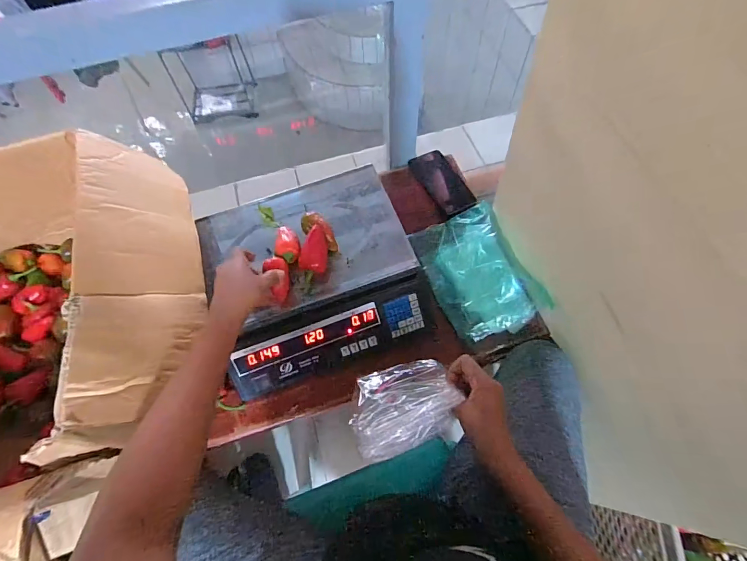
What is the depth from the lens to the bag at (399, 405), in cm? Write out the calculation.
Edge pixels: (354, 434), (461, 391)
True span parallel to the image plane ≈ 14.8 cm
Span in the image = √((461 − 354)² + (434 − 391)²) = 115 px
Focal length ≈ 380 px
Depth = focal length × true span / span in the image = 380 × 14.8 / 115 = 48.9 cm
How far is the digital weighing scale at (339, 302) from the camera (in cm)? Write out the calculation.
Edge pixels: (208, 299), (406, 234)
True span parallel to the image plane ≈ 35.3 cm
Span in the image = √((406 − 208)² + (299 − 234)²) = 208 px
Depth = focal length × true span / span in the image = 380 × 35.3 / 208 = 64.5 cm
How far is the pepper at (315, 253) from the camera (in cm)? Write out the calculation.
Edge pixels: (313, 224), (308, 290)
True span parallel to the image plane ≈ 10.2 cm
Span in the image = √((313 − 308)² + (290 − 224)²) = 66 px
Depth = focal length × true span / span in the image = 380 × 10.2 / 66 = 58.7 cm
